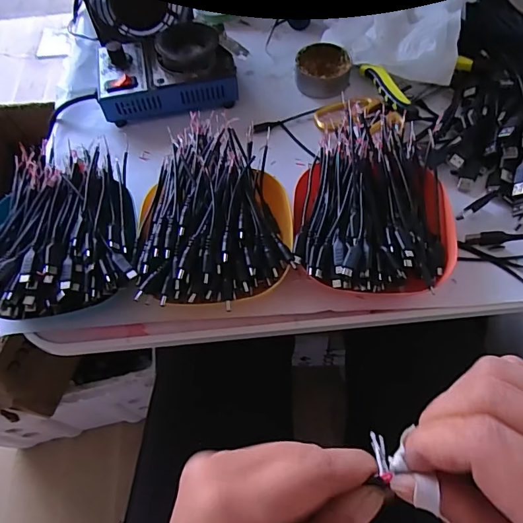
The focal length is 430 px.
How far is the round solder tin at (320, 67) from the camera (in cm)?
50.3
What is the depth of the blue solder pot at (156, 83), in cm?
48.3
